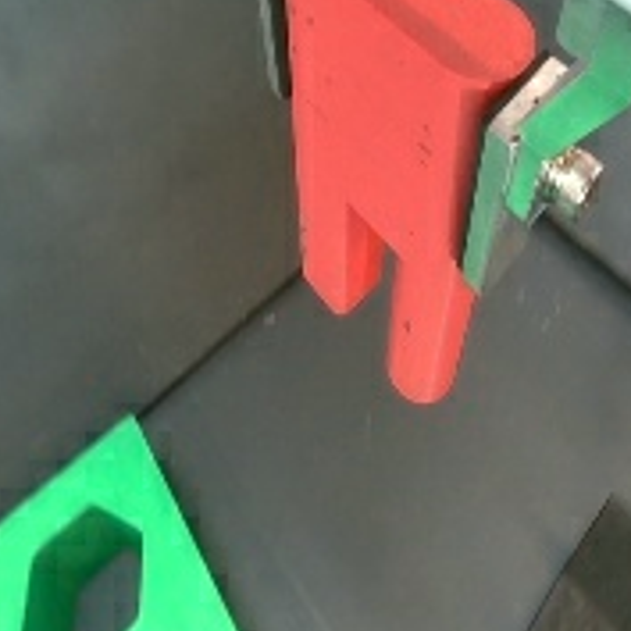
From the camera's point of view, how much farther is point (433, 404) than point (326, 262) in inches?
~5.9 inches
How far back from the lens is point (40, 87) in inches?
~11.6 inches
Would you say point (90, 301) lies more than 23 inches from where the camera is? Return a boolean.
false
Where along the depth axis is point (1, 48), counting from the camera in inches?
~11.2 inches
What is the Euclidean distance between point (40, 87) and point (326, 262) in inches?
~7.8 inches
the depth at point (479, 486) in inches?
~12.3 inches
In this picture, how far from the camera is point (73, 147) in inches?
~12.0 inches
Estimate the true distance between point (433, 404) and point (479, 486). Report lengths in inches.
~1.7 inches
